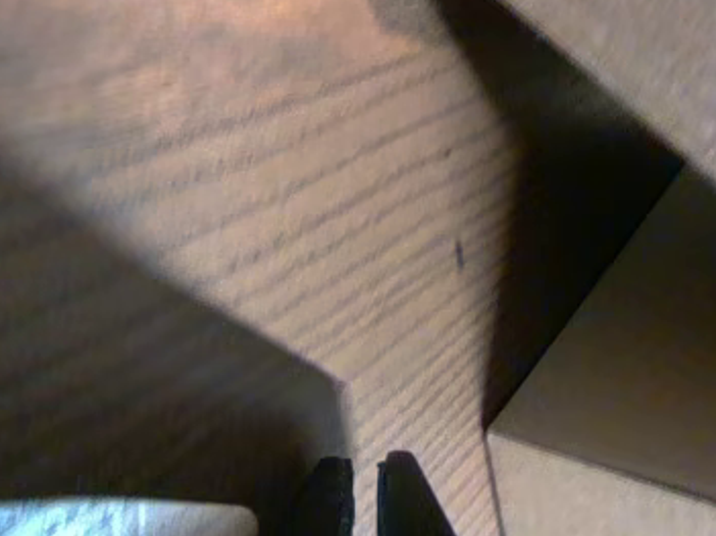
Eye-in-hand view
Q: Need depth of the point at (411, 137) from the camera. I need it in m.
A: 0.108
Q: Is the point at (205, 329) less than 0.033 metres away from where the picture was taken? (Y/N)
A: N.
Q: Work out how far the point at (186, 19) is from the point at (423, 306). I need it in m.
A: 0.063
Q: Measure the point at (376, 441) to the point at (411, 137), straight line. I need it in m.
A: 0.051
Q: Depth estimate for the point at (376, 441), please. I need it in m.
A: 0.111
